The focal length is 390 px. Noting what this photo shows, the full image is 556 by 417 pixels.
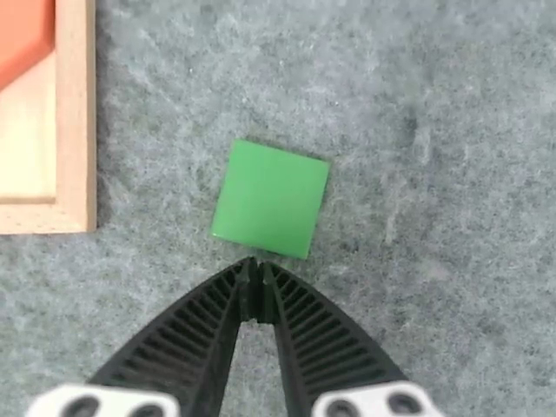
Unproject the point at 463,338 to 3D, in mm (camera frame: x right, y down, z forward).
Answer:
(73, 52, 154)

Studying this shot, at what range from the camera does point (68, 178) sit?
127 mm

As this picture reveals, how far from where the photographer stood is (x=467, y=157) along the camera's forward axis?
0.155 meters

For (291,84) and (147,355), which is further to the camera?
(291,84)

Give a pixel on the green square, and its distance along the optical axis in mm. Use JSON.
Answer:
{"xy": [271, 200], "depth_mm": 141}

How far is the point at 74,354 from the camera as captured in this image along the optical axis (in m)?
0.133

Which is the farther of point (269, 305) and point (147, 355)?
point (269, 305)

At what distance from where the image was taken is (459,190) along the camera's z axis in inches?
6.10

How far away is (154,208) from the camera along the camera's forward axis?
0.139m

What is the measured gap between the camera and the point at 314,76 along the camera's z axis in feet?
0.486

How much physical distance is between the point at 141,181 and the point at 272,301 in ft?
0.206

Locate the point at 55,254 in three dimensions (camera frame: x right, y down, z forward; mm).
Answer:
(-74, 17, 133)

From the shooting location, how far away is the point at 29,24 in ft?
0.409

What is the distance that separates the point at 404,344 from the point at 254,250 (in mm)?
68

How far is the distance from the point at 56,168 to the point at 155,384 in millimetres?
81

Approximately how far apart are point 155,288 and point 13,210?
1.99 inches

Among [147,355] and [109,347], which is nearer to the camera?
[147,355]

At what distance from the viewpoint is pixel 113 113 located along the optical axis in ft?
0.450
